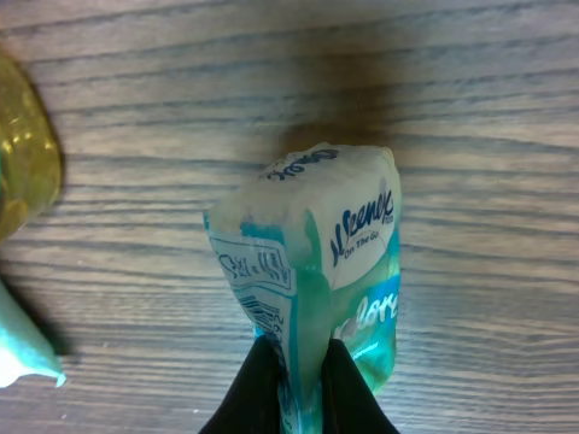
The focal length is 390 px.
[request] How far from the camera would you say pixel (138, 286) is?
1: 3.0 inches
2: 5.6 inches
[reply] 2
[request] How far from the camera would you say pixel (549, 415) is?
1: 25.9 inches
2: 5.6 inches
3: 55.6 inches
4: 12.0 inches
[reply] 2
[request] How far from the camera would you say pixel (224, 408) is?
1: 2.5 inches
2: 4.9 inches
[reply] 1
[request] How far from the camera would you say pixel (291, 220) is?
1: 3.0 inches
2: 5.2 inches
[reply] 1
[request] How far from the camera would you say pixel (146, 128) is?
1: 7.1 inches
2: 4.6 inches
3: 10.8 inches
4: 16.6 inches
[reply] 2
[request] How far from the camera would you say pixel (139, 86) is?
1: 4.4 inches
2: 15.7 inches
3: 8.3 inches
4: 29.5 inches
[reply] 1
